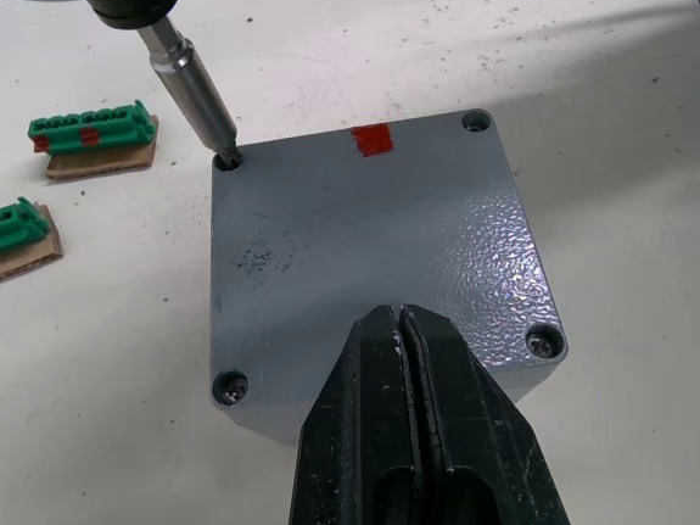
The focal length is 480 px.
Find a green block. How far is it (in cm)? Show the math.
Position in the image: (122, 126)
Edges: (31, 137), (153, 120)
Apparent size = sqrt((153 - 31)**2 + (137 - 120)**2) = 123 px
Actual size ~ 4.9 cm
Depth = focal length * actual size / apparent size = 480 * 4.9 / 123 = 19.1 cm
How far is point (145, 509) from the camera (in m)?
0.14
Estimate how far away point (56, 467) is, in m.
0.15
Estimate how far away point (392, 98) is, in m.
0.21
